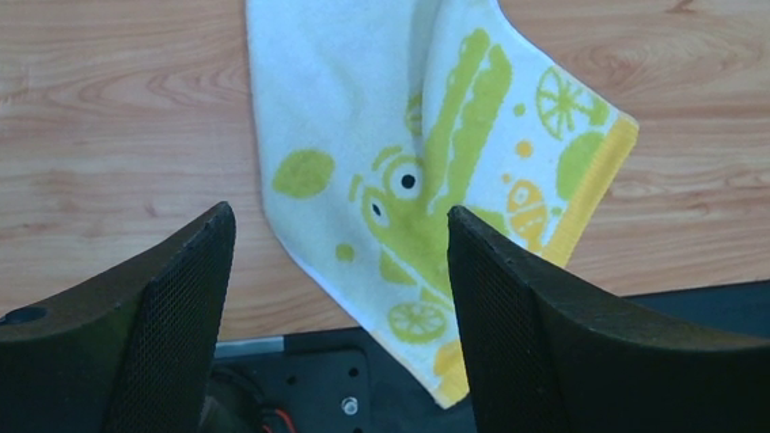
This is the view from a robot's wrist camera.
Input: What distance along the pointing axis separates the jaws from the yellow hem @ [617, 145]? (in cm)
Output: Roughly 15.8 cm.
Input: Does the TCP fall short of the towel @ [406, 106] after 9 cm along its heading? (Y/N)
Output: Y
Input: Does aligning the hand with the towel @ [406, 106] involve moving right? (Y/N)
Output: Y
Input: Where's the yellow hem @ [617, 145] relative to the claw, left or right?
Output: My answer: right.
